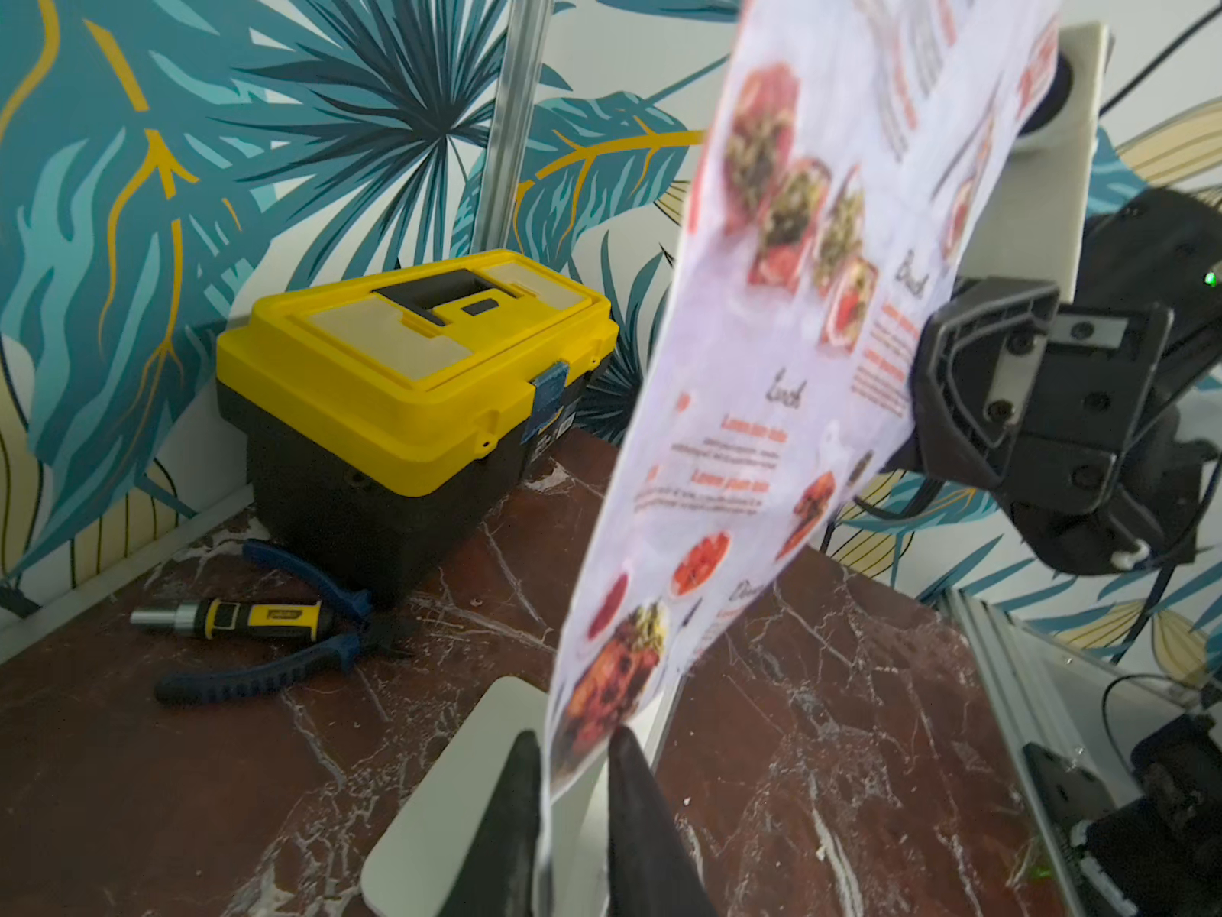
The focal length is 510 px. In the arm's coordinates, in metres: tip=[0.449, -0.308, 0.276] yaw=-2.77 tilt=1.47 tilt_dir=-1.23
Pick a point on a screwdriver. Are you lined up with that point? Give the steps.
Screwdriver: at (238, 617)
Going straight down, the gripper lands at: (573, 747)
Gap right in the picture ≈ -0.162 m
Gap up in the picture ≈ 0.178 m
Picture right, in the arm's axes = (cos(yaw), sin(yaw)) = (cos(-2.77), sin(-2.77)) = (-0.932, -0.363)
Picture up, in the arm's axes = (-sin(yaw), cos(yaw)) = (0.363, -0.932)
Move = gap right × picture right + gap up × picture up = -0.162 × (-0.932, -0.363) + 0.178 × (0.363, -0.932) = (0.216, -0.107) m
Goal = tip + move = (0.449, -0.308) + (0.216, -0.107) = (0.665, -0.415) m
Distance to move = √(0.216² + (-0.107)²) = 0.241 m
Lined up (within 0.02 m)? 0.241 ≥ 0.02, so no
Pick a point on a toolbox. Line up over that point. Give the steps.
Toolbox: at (412, 366)
Going straight down, the gripper lands at: (573, 747)
Gap right in the picture ≈ -0.088 m
Gap up in the picture ≈ 0.258 m
Picture right, in the arm's axes = (cos(yaw), sin(yaw)) = (cos(-2.77), sin(-2.77)) = (-0.932, -0.363)
Picture up, in the arm's axes = (-sin(yaw), cos(yaw)) = (0.363, -0.932)
Move = gap right × picture right + gap up × picture up = -0.088 × (-0.932, -0.363) + 0.258 × (0.363, -0.932) = (0.176, -0.209) m
Goal = tip + move = (0.449, -0.308) + (0.176, -0.209) = (0.625, -0.517) m
Distance to move = √(0.176² + (-0.209)²) = 0.273 m
Lined up to begin with (within 0.02 m)? 0.273 ≥ 0.02, so no
